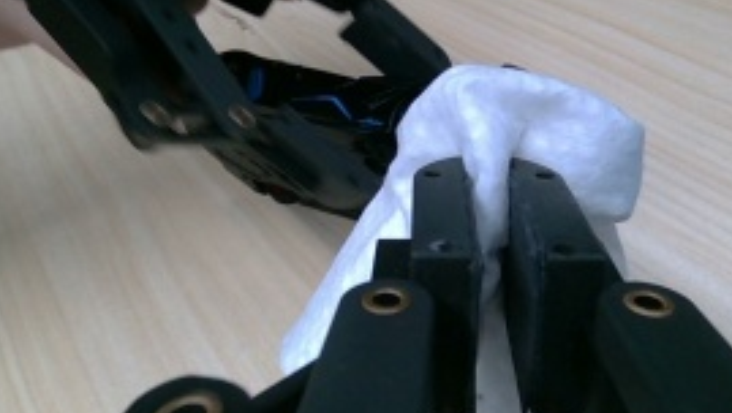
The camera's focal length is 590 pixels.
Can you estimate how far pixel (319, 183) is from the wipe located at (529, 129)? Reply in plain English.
From the wipe located at (529, 129) to pixel (319, 183) it is 0.082 m.
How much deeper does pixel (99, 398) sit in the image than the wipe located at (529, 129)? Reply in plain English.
The extra depth of pixel (99, 398) over the wipe located at (529, 129) is 0.120 m.
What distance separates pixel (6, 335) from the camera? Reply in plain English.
From the viewpoint of this photo, pixel (6, 335) is 0.265 m away.
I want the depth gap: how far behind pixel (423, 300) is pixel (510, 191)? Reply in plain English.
From the viewpoint, pixel (510, 191) is farther than pixel (423, 300) by approximately 0.027 m.
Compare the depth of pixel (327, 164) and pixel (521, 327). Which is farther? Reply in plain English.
Comparing how far pixel (327, 164) and pixel (521, 327) are from the camera, the farther is pixel (327, 164).
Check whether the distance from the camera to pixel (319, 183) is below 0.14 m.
nope
